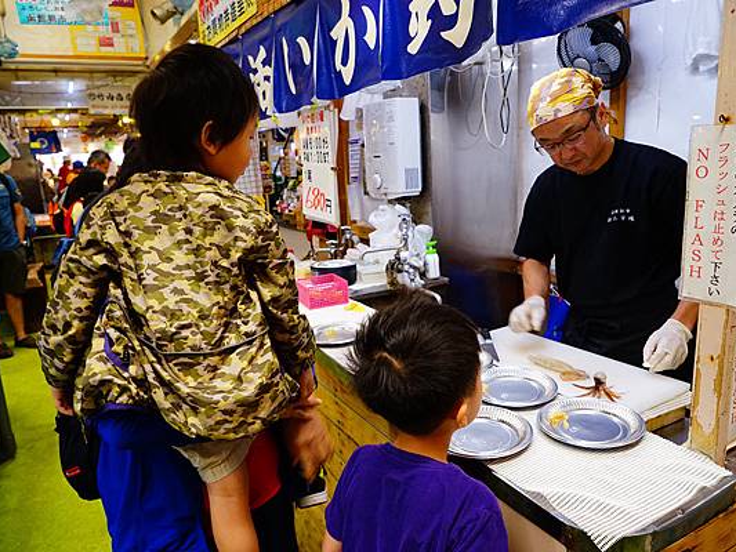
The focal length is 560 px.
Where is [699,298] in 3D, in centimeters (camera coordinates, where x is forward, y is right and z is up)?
(135, 81, -6)

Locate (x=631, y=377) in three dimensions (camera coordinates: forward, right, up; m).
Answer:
(2.01, 0.95, -0.37)

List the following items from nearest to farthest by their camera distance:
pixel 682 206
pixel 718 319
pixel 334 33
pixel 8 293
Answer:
pixel 718 319 → pixel 682 206 → pixel 334 33 → pixel 8 293

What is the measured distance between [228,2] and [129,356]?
4.76 meters

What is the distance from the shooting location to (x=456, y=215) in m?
4.46

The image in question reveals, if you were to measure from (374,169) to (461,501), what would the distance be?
3.61m

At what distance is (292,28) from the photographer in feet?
13.4

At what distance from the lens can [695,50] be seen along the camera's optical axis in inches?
117

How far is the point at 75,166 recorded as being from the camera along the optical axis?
12.8 m

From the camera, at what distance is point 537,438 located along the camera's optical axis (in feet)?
5.22

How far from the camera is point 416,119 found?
4.31 metres

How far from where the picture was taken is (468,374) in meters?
1.23

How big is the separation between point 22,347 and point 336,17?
5548 millimetres

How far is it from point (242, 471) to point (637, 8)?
3.26 metres

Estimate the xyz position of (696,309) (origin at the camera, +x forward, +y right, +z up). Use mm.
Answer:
(1994, 1180, -122)

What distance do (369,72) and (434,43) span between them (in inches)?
26.7

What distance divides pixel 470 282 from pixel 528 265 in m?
1.73

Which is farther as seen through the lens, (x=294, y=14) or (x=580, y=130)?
(x=294, y=14)

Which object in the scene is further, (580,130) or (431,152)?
(431,152)

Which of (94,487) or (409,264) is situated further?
(409,264)

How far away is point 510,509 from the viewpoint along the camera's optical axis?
4.70 feet

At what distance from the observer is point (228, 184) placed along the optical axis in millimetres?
1379

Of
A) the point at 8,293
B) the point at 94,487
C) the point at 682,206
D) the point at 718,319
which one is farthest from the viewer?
the point at 8,293
